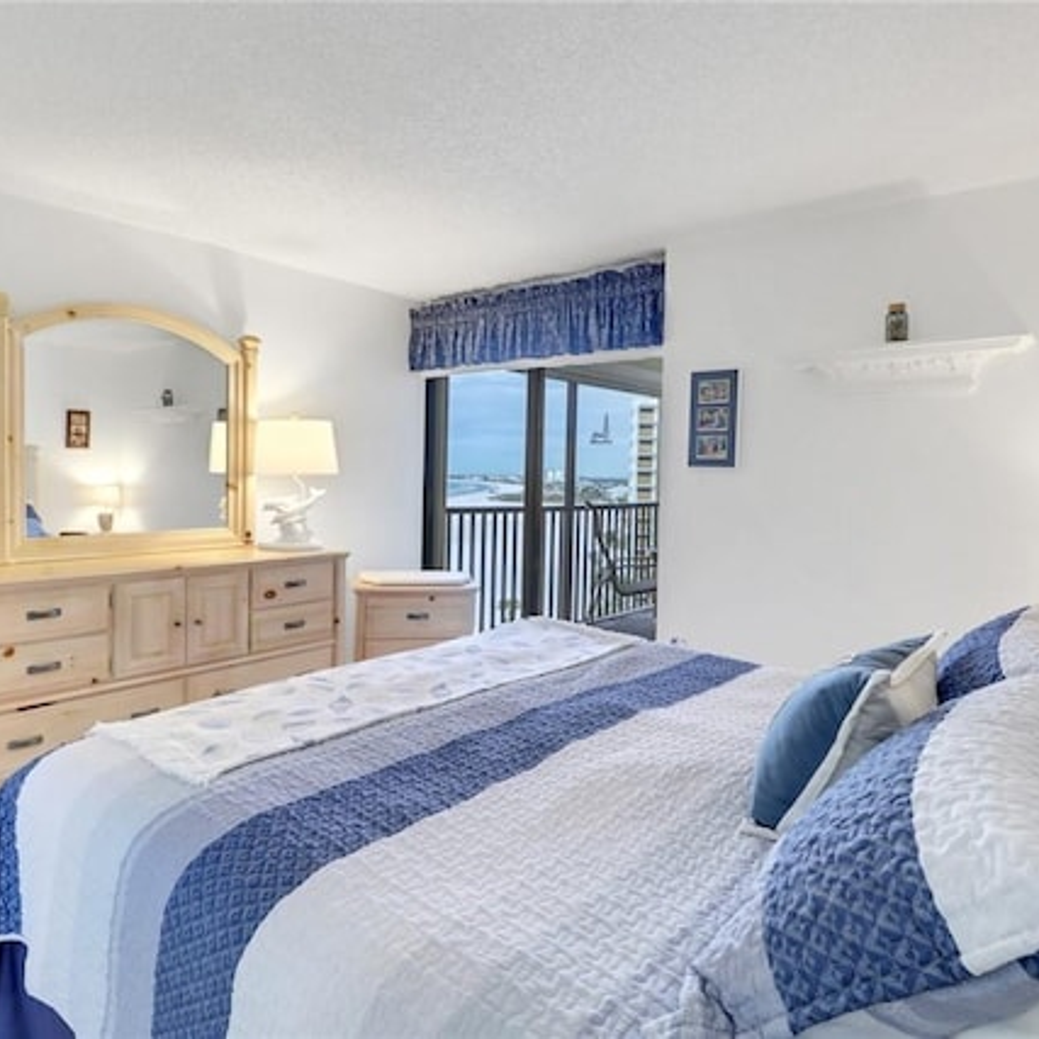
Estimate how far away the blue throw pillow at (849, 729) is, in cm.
118.0
